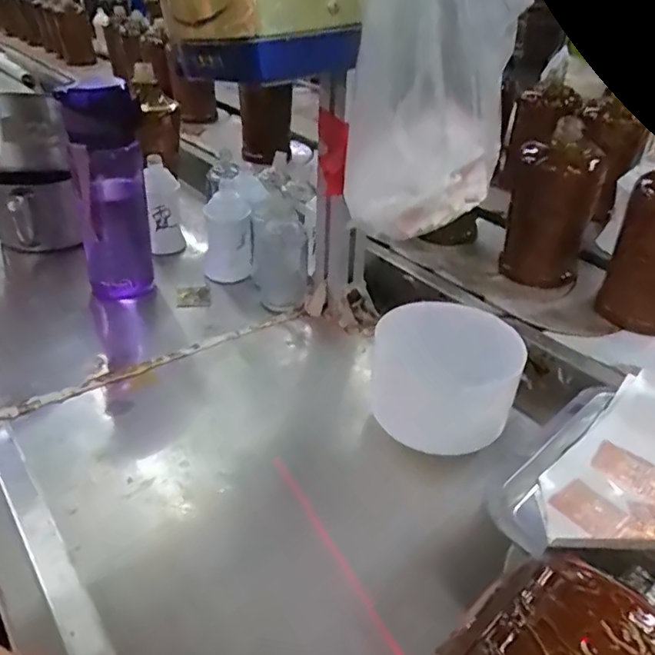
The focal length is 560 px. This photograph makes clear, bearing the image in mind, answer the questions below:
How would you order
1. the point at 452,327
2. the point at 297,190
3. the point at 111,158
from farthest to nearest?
the point at 297,190, the point at 111,158, the point at 452,327

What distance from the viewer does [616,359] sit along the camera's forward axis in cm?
55.4

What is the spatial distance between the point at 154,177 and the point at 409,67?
1.308 ft

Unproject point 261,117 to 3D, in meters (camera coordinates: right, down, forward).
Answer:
(-0.109, -0.349, 0.933)

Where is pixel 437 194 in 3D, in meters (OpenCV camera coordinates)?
(0.089, -0.107, 0.454)

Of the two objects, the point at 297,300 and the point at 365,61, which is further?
the point at 297,300

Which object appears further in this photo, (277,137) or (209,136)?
(209,136)

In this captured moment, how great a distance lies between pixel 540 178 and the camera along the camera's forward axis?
586 millimetres

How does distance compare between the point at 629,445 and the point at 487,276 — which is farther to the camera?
the point at 487,276

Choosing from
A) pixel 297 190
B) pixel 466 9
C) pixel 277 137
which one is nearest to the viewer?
pixel 466 9

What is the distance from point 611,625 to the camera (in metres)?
0.195

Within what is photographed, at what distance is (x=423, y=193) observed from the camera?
44.8cm

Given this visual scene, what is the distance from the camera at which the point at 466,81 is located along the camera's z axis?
1.366 ft

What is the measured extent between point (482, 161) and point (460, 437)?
0.230 m

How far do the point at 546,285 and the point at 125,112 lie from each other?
50.4 centimetres

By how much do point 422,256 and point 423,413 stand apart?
0.940 ft

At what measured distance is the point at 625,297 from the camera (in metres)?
0.592

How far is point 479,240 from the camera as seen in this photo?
2.461ft

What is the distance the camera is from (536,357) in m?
0.539

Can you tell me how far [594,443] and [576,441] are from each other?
0.014m

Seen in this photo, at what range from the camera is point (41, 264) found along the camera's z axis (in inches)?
27.81

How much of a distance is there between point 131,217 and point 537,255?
1.497 ft

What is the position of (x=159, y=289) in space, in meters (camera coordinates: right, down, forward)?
(-0.199, -0.045, 0.664)
